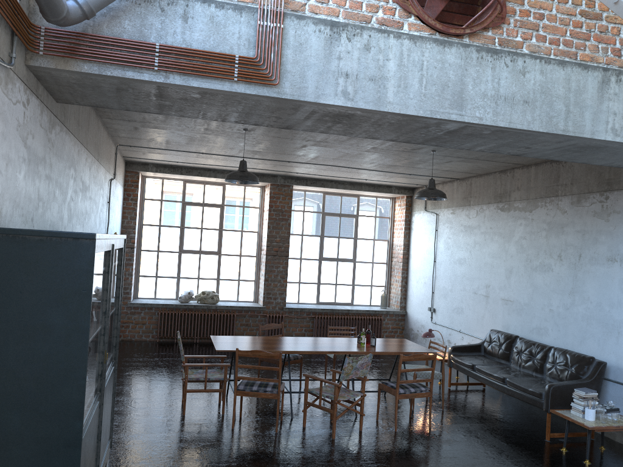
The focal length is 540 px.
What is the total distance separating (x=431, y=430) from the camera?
699cm

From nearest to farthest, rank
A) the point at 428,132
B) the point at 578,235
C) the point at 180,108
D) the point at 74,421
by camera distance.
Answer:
1. the point at 74,421
2. the point at 180,108
3. the point at 428,132
4. the point at 578,235

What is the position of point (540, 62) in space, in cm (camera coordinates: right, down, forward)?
(202, -150, 475)

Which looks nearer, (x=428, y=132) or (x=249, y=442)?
(x=428, y=132)

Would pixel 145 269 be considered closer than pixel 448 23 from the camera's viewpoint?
No

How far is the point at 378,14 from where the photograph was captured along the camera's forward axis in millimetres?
4476

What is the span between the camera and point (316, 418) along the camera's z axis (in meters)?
7.20

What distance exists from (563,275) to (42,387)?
7321 millimetres

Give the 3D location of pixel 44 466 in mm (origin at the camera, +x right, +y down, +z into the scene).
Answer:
(-1601, 1397, 3231)

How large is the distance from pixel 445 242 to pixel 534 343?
3.81 m

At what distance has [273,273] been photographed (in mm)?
12605

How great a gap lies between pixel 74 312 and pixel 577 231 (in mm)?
7115

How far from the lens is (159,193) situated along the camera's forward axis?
501 inches

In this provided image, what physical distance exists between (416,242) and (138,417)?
8.13 metres

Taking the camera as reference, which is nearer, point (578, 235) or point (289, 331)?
point (578, 235)

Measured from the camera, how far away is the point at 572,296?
7.94 meters

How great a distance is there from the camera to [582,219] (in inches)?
309

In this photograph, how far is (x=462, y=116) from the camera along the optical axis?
4.55m

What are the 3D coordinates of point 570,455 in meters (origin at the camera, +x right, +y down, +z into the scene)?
(3.08, 2.63, 6.41)

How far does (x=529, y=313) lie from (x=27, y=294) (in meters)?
7.78

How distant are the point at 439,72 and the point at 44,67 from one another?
119 inches

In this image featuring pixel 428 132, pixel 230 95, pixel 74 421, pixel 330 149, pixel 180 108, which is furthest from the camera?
pixel 330 149

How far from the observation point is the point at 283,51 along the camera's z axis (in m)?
4.16
